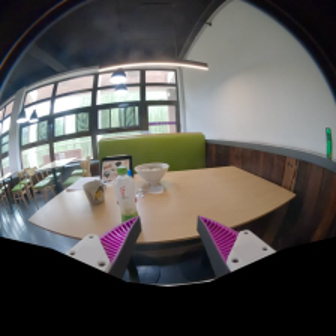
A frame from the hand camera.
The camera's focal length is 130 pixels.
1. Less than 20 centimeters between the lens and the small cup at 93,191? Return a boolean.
false
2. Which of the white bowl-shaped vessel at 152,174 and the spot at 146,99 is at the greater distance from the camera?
the spot at 146,99
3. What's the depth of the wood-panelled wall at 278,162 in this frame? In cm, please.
54 centimeters
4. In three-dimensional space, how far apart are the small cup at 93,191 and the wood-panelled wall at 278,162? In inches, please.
37 inches
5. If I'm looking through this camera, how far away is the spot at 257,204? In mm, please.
402 millimeters
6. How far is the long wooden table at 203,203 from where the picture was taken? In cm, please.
48 centimeters
